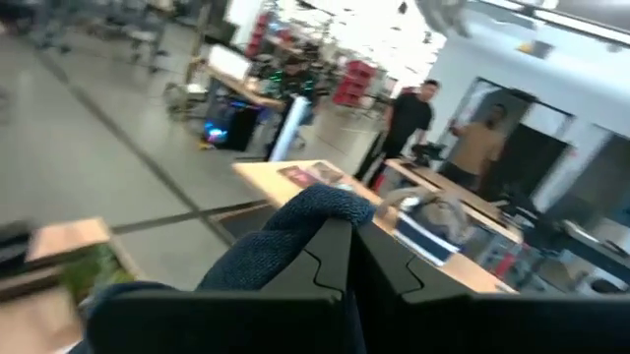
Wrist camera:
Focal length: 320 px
nearest to cam (the black garment near 317,208|the point at 411,238):
The black garment near 317,208
the point at 254,174 depth from viewpoint:
138.7 centimetres
